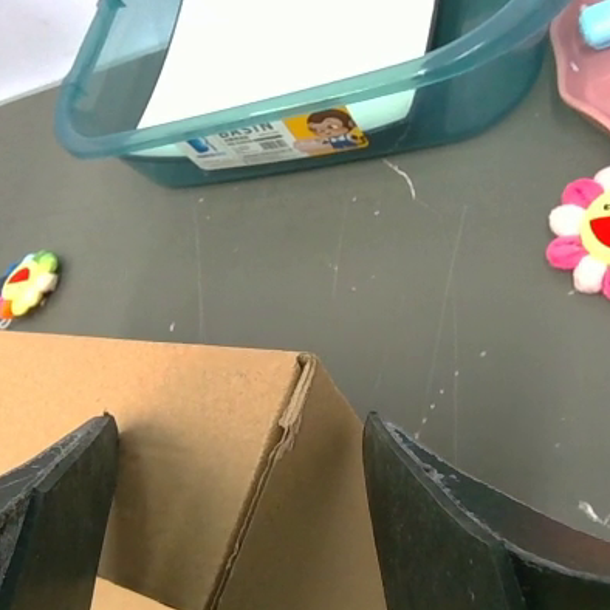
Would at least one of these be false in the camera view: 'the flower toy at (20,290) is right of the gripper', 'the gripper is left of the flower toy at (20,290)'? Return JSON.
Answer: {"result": "yes"}
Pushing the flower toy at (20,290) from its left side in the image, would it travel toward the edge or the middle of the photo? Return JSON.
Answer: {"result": "the middle"}
